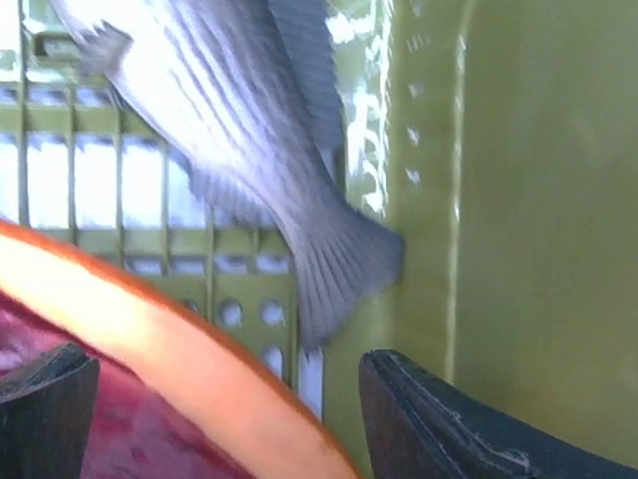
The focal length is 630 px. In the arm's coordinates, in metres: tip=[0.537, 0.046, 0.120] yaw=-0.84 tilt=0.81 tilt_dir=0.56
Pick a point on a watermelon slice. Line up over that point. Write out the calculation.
Watermelon slice: at (206, 355)
Going straight down, the gripper lands at: (200, 328)
Offset right in the image ≈ 0.002 m
Offset up in the image ≈ -0.008 m
Image right, in the arm's axes = (cos(yaw), sin(yaw)) = (cos(-0.84), sin(-0.84)) = (0.667, -0.745)
Image up, in the arm's axes = (-sin(yaw), cos(yaw)) = (0.745, 0.667)
Move = offset right * image right + offset up * image up = 0.002 * (0.667, -0.745) + (-0.008) * (0.745, 0.667) = (-0.005, -0.007) m
Target = tip + move = (0.537, 0.046) + (-0.005, -0.007) = (0.532, 0.039) m
Distance to move = sqrt((-0.005)^2 + (-0.007)^2) = 0.009 m
Lined up already (within 0.02 m)? 0.009 < 0.02, so yes
